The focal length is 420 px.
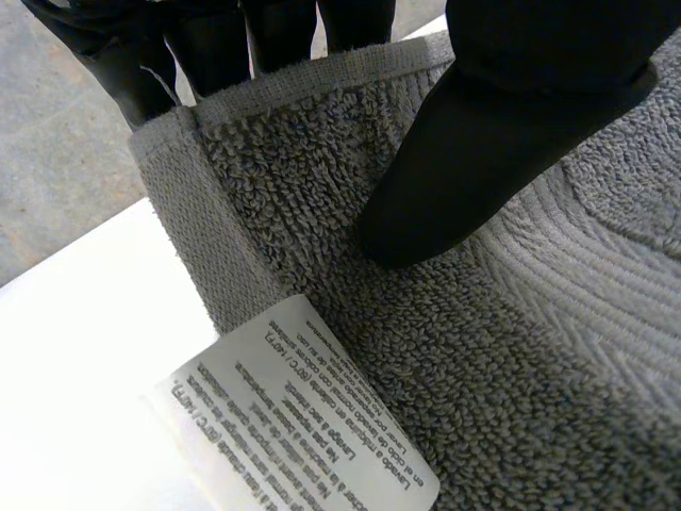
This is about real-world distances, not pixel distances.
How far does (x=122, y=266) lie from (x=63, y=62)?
237mm

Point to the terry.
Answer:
(511, 362)

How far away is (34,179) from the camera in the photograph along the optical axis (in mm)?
471

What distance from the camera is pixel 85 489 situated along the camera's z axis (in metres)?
0.234

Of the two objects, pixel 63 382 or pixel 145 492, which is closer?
pixel 145 492

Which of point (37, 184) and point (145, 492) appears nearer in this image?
point (145, 492)

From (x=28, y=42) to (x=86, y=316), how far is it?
30.0 centimetres

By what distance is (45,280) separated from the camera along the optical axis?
44.4cm

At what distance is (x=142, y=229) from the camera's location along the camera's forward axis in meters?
0.462

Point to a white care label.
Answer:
(308, 426)

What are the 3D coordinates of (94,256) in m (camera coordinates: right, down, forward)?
(-0.267, -0.003, 0.449)

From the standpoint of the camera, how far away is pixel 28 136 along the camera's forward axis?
0.455 m

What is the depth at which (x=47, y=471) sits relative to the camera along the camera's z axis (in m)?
0.250

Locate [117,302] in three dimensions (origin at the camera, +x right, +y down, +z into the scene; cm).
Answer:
(-19.7, 3.9, 36.5)

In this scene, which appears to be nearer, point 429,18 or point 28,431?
point 28,431

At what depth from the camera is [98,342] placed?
12.95 inches

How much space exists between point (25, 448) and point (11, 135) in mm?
350

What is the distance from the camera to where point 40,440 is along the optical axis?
0.268m
